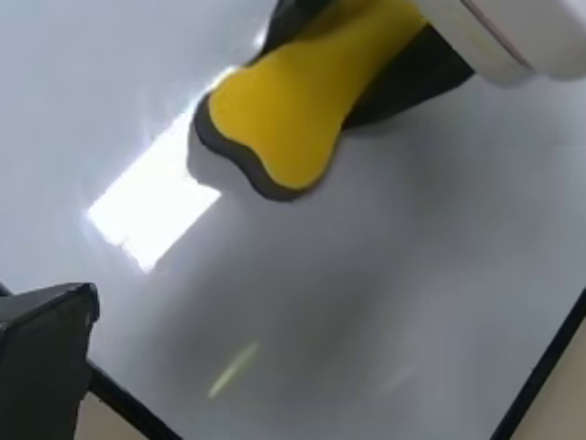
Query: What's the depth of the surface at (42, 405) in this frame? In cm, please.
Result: 8.2cm
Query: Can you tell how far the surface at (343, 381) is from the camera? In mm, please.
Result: 192mm
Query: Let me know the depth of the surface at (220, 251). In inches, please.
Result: 7.4in
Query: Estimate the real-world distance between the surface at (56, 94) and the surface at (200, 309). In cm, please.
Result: 6.0cm
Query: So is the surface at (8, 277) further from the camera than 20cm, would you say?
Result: Nope
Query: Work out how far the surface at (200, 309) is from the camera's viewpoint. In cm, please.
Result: 18.4cm
